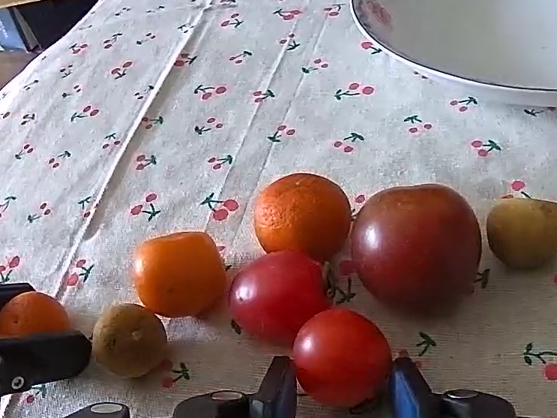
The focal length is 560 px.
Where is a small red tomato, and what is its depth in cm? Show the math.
Pixel: (342, 352)
Endpoints: (298, 331), (381, 385)
Size in pixels = sqrt((381 - 298)^2 + (385 - 331)^2) = 99 px
Physical size ≈ 2.7 cm
Distance = focal length * physical size / size in pixels = 560 * 2.7 / 99 = 15.3 cm
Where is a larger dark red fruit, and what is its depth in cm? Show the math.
Pixel: (417, 237)
Endpoints: (351, 248), (481, 248)
Size in pixels = 481 - 351 = 130 px
Physical size ≈ 4.0 cm
Distance = focal length * physical size / size in pixels = 560 * 4.0 / 130 = 17.2 cm
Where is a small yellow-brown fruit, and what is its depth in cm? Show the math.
Pixel: (525, 230)
Endpoints: (527, 198), (527, 269)
Size in pixels = 269 - 198 = 71 px
Physical size ≈ 2.3 cm
Distance = focal length * physical size / size in pixels = 560 * 2.3 / 71 = 18.1 cm
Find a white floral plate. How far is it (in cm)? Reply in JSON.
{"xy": [546, 13], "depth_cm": 26.6}
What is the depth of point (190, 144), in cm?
25.2
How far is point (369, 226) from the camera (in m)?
0.17
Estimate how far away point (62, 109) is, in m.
0.29
